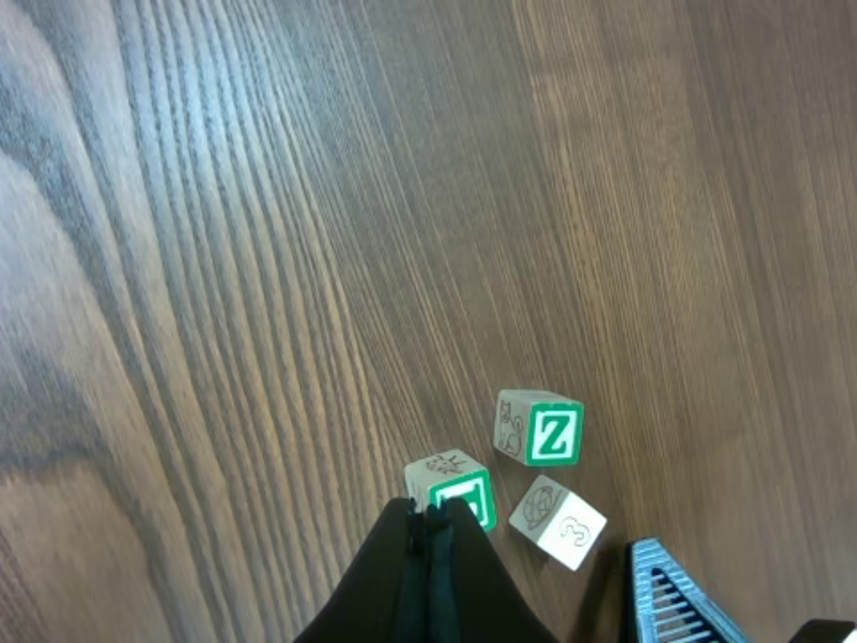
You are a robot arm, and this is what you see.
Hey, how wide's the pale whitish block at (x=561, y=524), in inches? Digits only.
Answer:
1.5
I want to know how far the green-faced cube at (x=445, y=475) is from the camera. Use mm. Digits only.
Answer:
256
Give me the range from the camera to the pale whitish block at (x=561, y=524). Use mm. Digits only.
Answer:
275
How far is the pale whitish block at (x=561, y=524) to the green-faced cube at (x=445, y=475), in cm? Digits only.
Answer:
6.5
